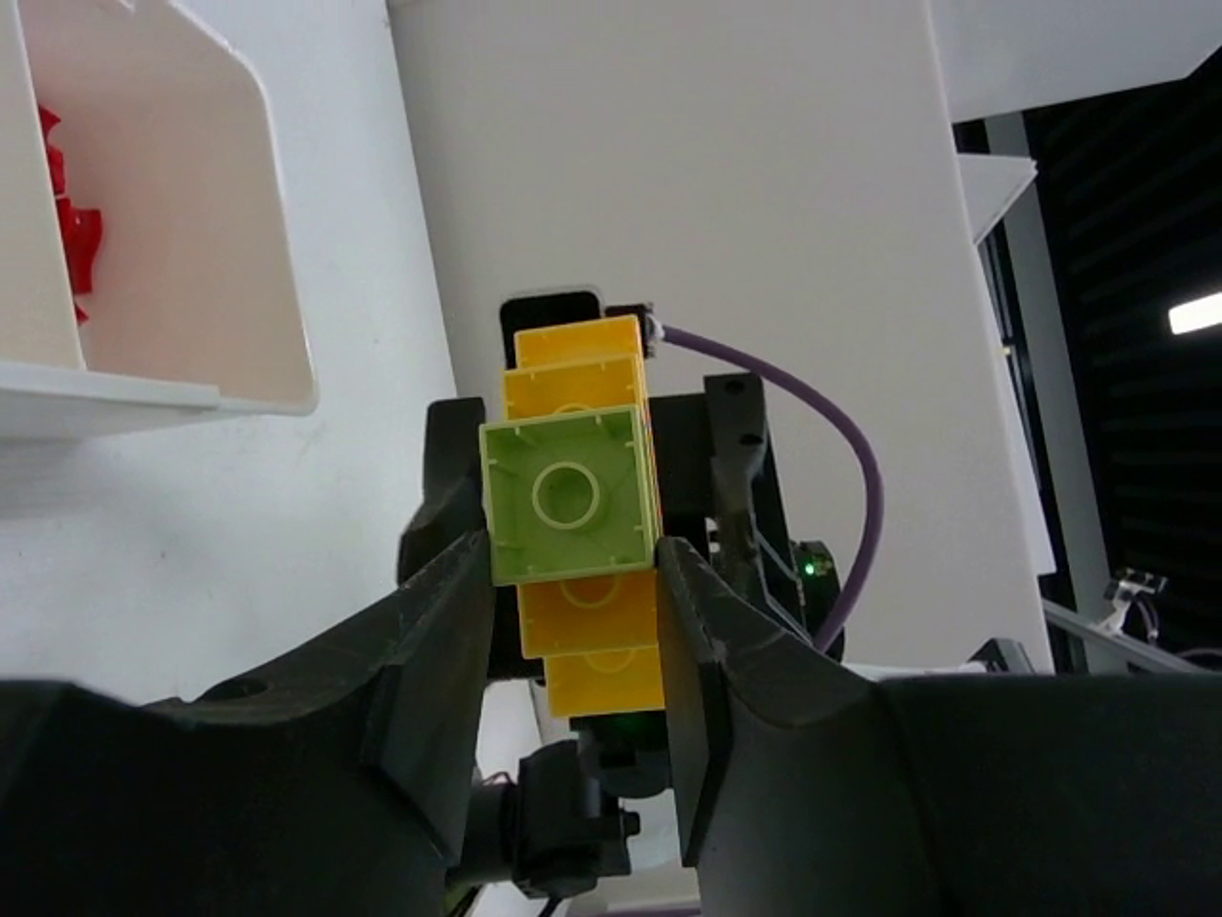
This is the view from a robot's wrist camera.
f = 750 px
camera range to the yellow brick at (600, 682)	17.2 centimetres.
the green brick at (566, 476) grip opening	3.4 centimetres.
